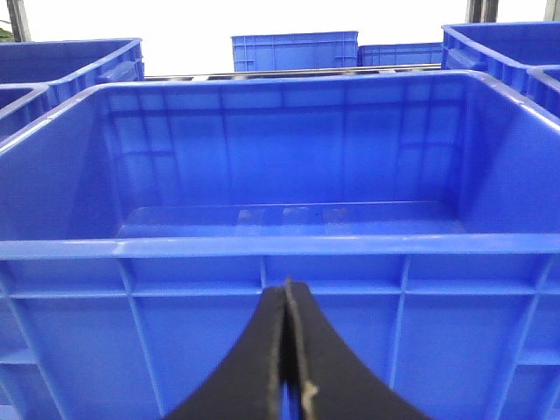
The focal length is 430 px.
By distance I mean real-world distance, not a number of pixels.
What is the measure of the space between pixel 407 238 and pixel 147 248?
0.403 ft

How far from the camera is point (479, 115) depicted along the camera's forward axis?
1.457 feet

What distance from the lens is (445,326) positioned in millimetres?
228

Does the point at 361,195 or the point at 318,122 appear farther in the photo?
the point at 361,195

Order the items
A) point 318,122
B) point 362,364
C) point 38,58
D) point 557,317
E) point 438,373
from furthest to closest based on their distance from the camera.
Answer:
point 38,58 > point 318,122 > point 438,373 > point 557,317 > point 362,364

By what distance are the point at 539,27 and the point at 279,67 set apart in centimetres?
92.6

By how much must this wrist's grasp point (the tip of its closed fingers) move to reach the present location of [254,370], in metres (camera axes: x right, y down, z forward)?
(-0.007, -0.003, -0.042)

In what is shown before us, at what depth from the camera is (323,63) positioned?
5.036ft

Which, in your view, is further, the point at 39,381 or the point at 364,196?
the point at 364,196

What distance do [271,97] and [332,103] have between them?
0.069 m

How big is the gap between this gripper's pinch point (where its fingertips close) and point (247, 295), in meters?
0.106

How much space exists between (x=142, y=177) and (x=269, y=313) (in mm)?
477

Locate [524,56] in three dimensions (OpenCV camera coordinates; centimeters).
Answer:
(44.0, -25.5, 77.4)

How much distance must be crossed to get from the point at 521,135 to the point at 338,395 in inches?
14.40

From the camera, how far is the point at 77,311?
9.02 inches

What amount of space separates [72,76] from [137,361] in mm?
427

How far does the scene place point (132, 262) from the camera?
21.1 cm

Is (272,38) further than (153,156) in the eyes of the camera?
Yes

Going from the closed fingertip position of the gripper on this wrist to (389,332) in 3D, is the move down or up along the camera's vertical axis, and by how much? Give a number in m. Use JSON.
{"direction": "down", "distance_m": 0.039}

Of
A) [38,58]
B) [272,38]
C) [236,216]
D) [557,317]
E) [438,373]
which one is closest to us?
[557,317]

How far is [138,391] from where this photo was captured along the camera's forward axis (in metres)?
0.259

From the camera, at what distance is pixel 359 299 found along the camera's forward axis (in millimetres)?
220

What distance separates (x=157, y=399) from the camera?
25.8 cm

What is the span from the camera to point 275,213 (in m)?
0.536

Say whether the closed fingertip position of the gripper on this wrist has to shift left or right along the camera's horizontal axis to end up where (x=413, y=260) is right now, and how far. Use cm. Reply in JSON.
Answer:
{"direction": "right", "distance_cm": 6.2}

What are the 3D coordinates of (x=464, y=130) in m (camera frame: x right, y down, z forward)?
(0.207, -0.077, 0.480)

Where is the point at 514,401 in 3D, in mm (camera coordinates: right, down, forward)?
(139, 118, 255)
